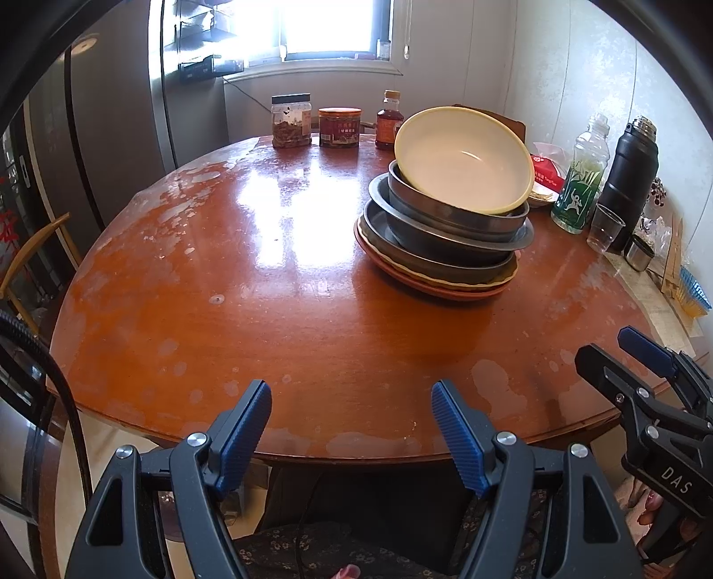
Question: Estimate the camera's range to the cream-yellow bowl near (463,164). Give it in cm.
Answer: 18.2 cm

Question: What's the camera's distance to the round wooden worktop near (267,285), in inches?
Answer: 9.0 in

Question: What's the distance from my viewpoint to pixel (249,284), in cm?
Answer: 22.9 cm

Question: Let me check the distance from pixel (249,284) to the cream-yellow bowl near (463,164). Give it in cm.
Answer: 20.7 cm

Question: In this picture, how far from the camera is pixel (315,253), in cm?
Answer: 26.3 cm

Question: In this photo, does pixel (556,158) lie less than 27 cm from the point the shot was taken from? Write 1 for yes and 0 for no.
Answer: 0

